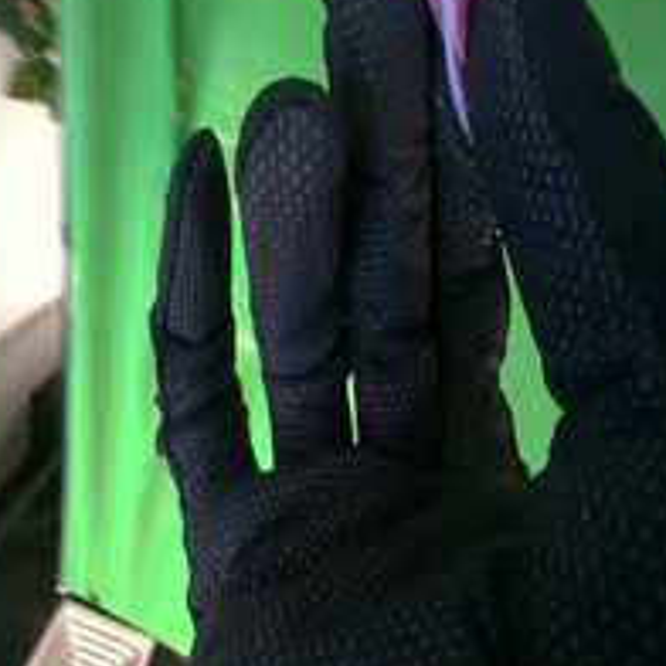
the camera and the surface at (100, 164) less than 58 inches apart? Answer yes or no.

yes

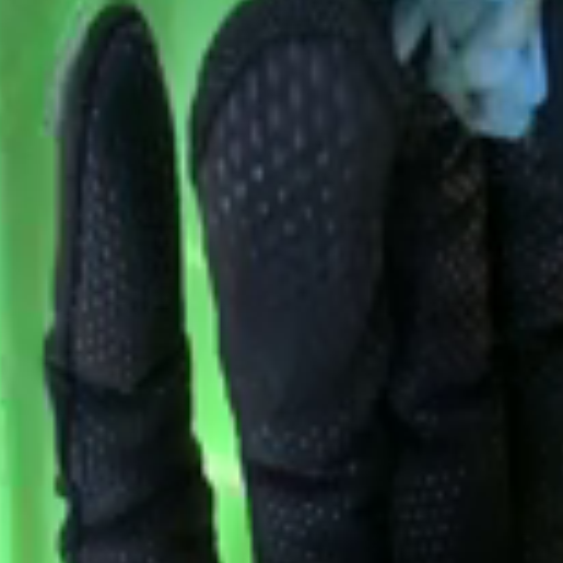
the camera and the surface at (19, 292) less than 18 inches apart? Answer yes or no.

no

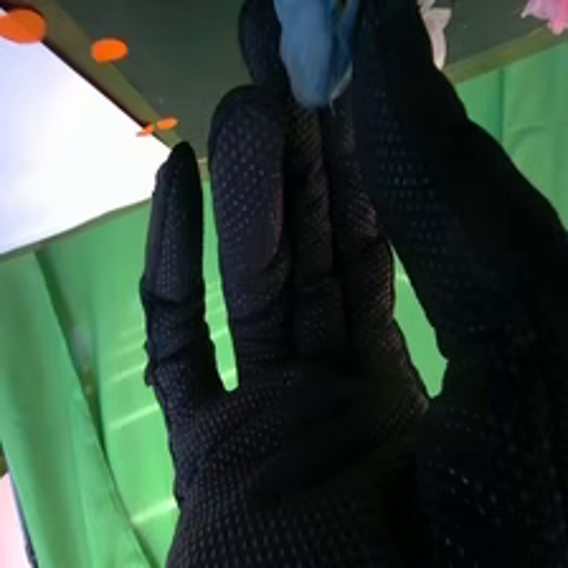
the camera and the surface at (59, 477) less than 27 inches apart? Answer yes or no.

no

